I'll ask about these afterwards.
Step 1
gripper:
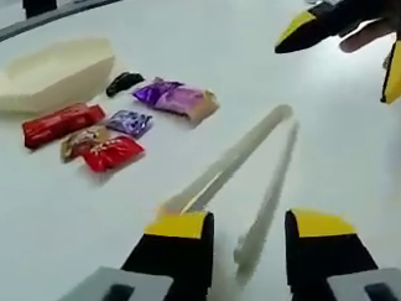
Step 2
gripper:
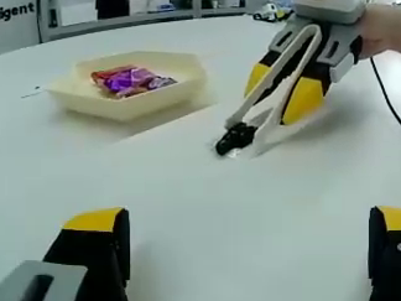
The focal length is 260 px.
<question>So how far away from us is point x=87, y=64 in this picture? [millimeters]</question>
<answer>roughly 372 mm</answer>
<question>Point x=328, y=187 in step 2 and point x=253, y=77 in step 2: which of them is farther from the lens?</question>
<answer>point x=253, y=77 in step 2</answer>
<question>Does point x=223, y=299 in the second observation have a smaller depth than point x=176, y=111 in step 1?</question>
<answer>yes</answer>
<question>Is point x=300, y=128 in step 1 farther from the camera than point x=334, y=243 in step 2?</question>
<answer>yes</answer>
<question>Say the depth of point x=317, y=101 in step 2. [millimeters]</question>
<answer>roughly 214 mm</answer>
